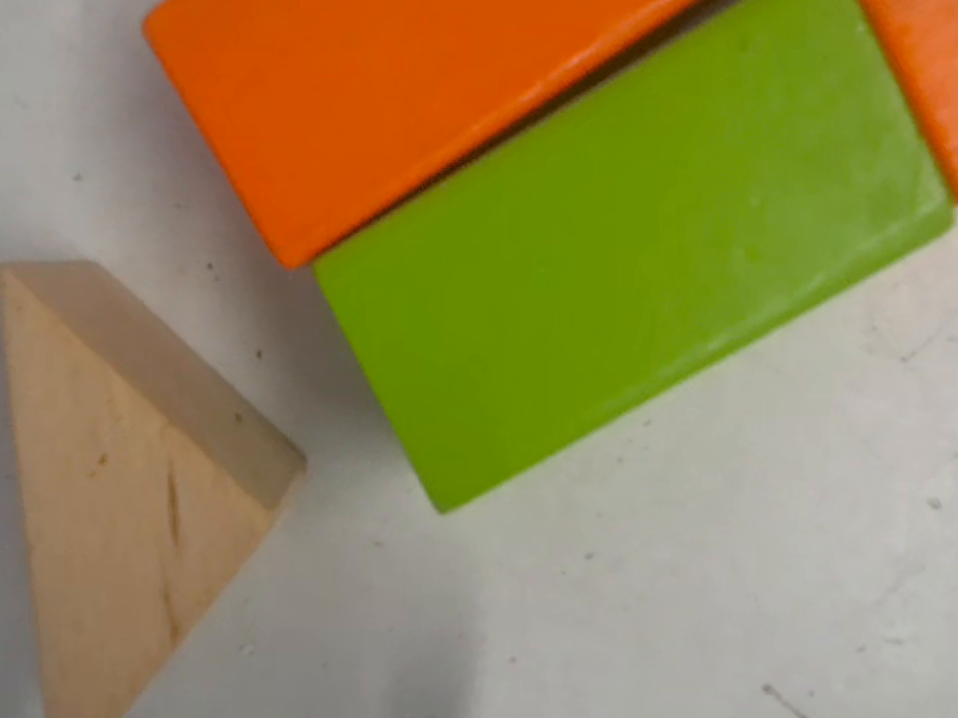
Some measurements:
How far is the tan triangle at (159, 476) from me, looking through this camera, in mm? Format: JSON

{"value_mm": 99}

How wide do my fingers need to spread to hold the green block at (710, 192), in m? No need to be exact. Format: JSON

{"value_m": 0.03}

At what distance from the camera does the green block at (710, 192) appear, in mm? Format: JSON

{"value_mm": 92}

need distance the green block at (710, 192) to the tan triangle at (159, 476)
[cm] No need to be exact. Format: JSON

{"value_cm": 7}

